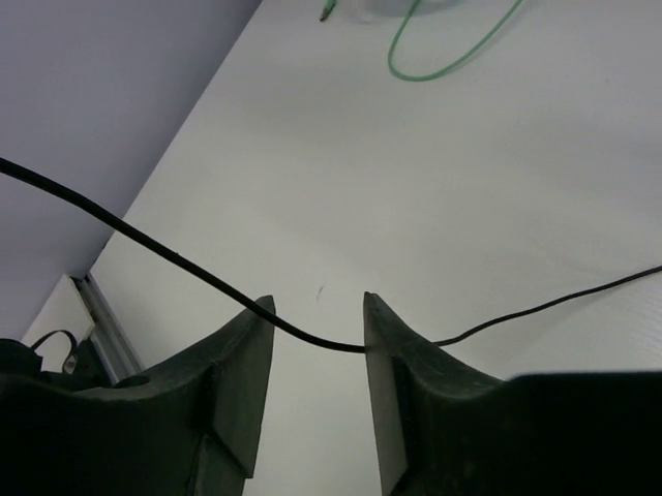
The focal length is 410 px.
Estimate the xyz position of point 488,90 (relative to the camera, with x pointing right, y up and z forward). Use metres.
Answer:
(0.126, 0.130, 0.329)

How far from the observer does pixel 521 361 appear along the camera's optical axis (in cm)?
24.1

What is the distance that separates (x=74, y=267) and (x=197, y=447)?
74.8cm

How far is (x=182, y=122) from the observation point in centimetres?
70.7

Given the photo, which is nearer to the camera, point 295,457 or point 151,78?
point 295,457

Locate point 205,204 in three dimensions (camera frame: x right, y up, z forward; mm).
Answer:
(-161, 59, 514)

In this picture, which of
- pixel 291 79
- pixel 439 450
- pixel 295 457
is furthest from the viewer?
pixel 291 79

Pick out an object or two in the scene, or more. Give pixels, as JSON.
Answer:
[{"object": "dark cable", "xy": [155, 248]}]

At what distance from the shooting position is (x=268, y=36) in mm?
589

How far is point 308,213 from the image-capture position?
39.8 cm

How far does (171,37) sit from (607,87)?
62.2 centimetres

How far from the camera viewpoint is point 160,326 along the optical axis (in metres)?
0.469

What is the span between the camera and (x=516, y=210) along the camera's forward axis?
0.278m

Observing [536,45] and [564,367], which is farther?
[536,45]

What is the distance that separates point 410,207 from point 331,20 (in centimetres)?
31.6

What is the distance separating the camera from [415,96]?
375 mm

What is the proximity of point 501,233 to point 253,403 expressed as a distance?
22.6cm

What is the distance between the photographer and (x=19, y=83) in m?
0.549
